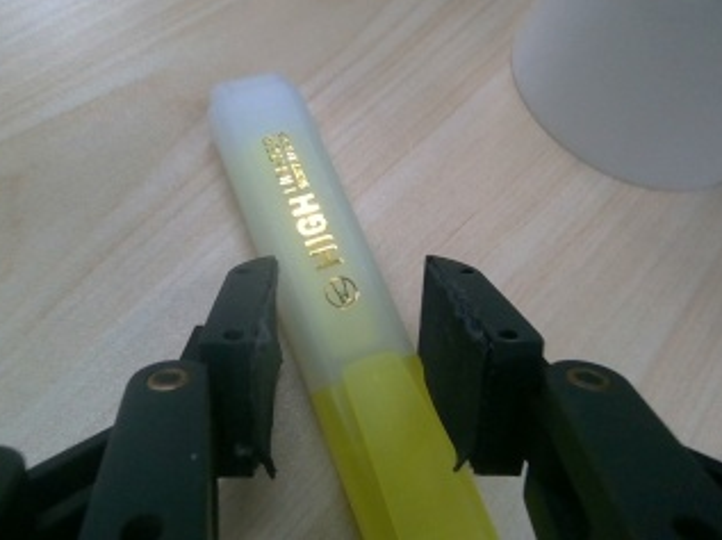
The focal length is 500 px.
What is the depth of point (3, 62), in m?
0.142
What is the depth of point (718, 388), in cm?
12.6
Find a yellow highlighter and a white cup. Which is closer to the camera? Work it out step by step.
Yellow highlighter: at (415, 500), depth: about 8.1 cm
White cup: at (650, 69), depth: about 12.2 cm
Depths: 8.1 < 12.2
Closer: yellow highlighter
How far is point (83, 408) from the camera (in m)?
0.108
